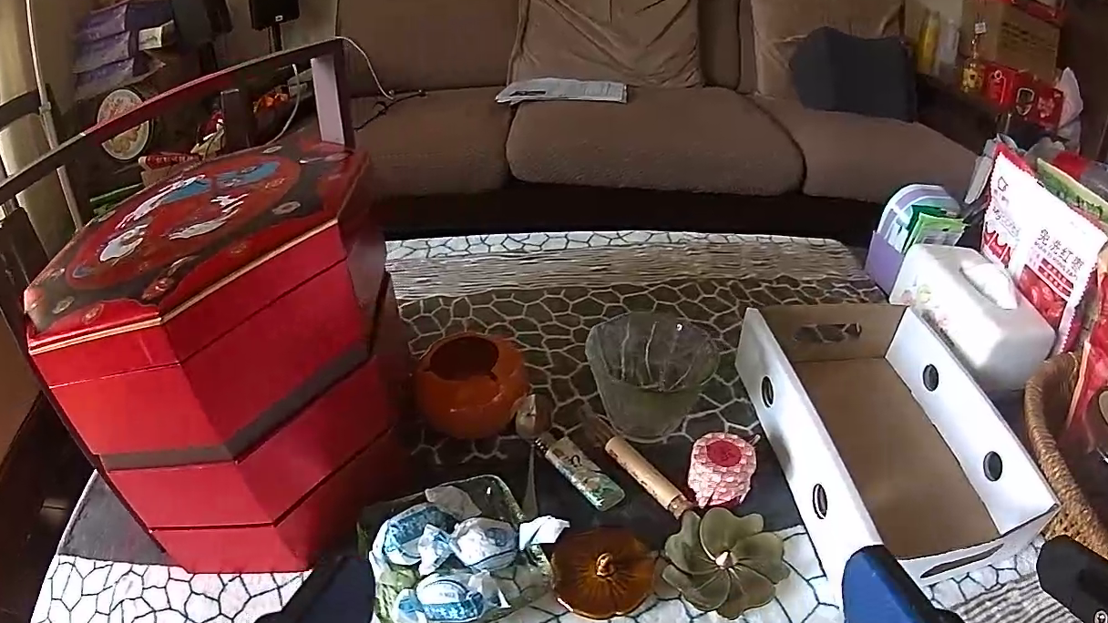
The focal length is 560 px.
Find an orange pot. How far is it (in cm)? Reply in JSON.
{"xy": [470, 384], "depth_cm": 39.6}
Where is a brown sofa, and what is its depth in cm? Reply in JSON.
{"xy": [656, 139], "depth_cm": 106.0}
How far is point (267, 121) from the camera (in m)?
1.08
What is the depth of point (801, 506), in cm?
38.5
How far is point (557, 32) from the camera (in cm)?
125.6
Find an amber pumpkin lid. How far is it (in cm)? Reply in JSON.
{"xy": [607, 571], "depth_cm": 33.2}
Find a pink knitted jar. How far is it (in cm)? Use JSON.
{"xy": [723, 468], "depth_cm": 36.7}
